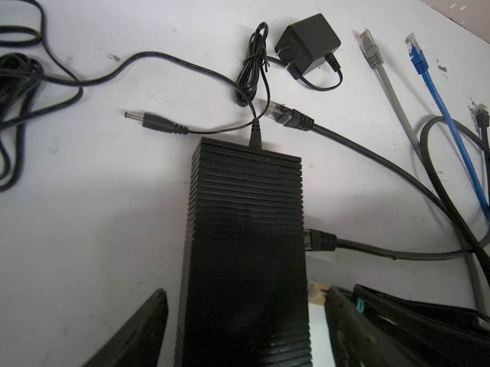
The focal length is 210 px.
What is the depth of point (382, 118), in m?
0.23
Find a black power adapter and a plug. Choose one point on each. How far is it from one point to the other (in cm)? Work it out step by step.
Black power adapter: pixel (308, 42), depth ≈ 17.2 cm
Plug: pixel (153, 121), depth ≈ 12.5 cm
Gap across the image ≈ 13.1 cm
Depth gap = 17.2 - 12.5 = 4.7 cm
Total distance = √(gap across the image² + depth gap²) = √(13.1² + 4.7²) = 13.9 cm
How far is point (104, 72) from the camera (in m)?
0.13
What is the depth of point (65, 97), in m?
0.12
